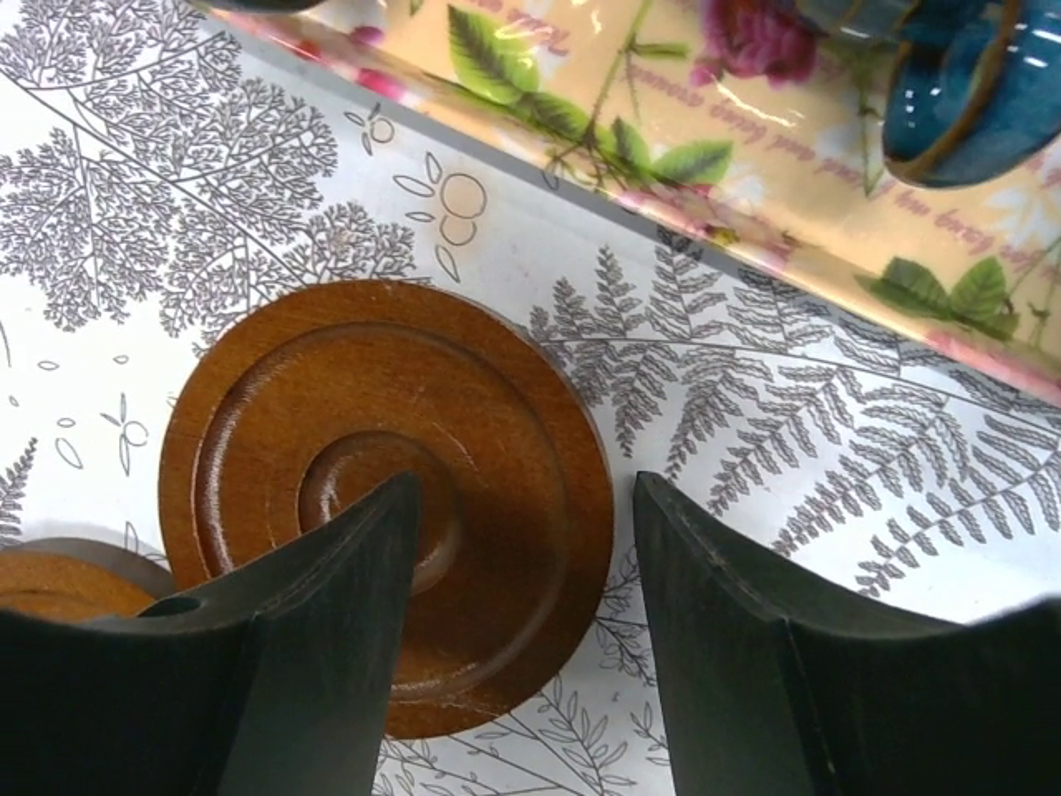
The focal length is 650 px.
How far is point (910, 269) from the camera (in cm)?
13.7
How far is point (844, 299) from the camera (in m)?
0.127
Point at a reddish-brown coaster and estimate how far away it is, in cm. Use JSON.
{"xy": [348, 385], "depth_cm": 14.9}
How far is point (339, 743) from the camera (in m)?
0.091
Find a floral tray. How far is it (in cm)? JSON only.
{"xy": [723, 123], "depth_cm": 13.7}
